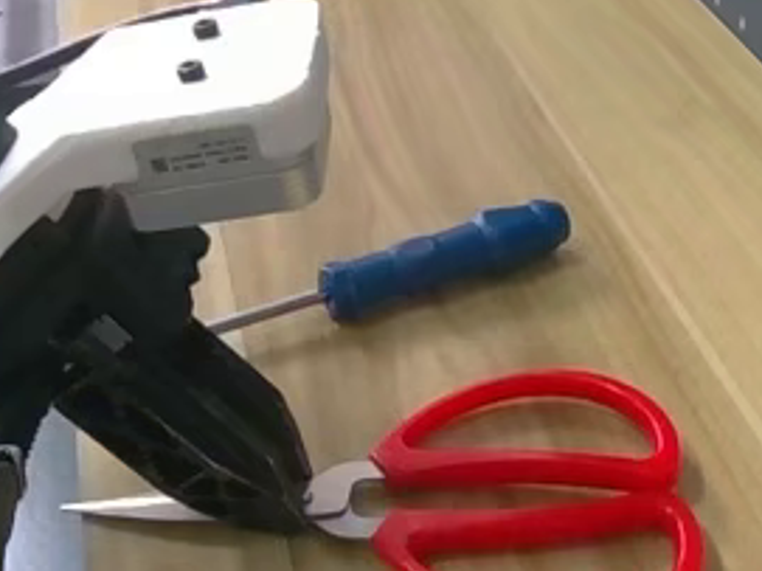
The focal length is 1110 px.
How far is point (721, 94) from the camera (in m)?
0.43
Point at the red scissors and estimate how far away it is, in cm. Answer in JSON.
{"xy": [639, 499], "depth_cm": 28.1}
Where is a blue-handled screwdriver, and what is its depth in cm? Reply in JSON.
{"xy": [507, 237], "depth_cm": 34.6}
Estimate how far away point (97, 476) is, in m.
0.30
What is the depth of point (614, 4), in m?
0.49
